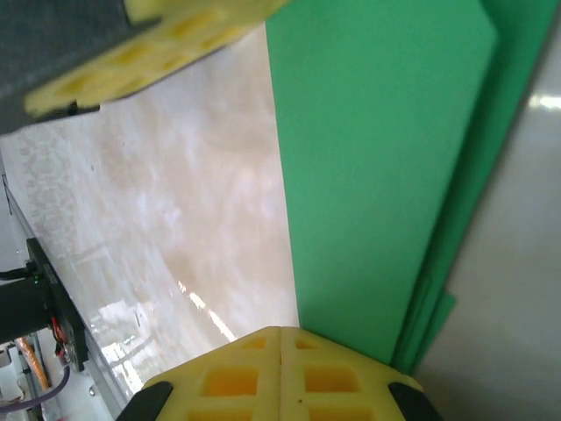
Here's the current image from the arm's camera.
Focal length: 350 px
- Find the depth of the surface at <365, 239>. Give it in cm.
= 7.1
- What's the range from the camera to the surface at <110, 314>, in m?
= 0.240
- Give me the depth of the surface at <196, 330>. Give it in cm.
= 14.3
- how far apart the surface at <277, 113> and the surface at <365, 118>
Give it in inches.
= 1.0
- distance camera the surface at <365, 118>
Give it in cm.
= 6.6
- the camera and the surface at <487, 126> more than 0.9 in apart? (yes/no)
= Yes
